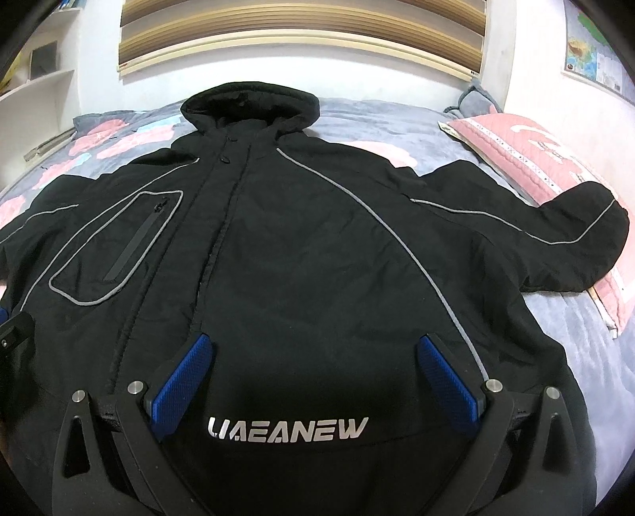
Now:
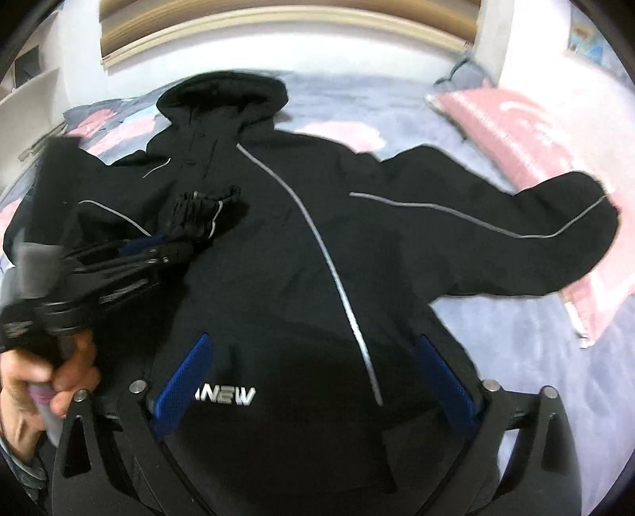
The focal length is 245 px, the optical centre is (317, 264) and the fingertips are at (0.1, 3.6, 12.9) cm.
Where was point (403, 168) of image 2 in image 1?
[446, 181]
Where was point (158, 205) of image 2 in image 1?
[189, 198]
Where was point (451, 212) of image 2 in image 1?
[499, 219]
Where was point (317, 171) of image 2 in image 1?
[368, 177]
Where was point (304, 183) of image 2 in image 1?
[358, 186]
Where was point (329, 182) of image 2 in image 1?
[385, 187]
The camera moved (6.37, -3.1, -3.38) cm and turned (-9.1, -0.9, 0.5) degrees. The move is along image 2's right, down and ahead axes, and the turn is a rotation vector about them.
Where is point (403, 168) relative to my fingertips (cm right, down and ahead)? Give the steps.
Match in image 1: (446, 181)
Lens distortion: too large to triangulate
Estimated depth ≈ 28.5 cm
Right of the camera ≈ 11.1 cm
Down from the camera ≈ -12.4 cm
From the fingertips = (right, down, depth) − fingertips = (11.1, -12.4, 28.5) − (0.1, 3.6, 12.9) = (11.0, -16.0, 15.6) cm
If I closed now, would that point be between the fingertips? no
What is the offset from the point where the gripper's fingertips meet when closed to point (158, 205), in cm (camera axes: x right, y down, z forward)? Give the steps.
Match in image 1: (189, 198)
Lens distortion: too large to triangulate
Estimated depth ≈ 25.0 cm
Right of the camera ≈ -19.7 cm
Down from the camera ≈ -7.3 cm
From the fingertips = (right, down, depth) − fingertips = (-19.7, -7.3, 25.0) − (0.1, 3.6, 12.9) = (-19.8, -10.9, 12.1) cm
If I closed now, would that point be between the fingertips? no
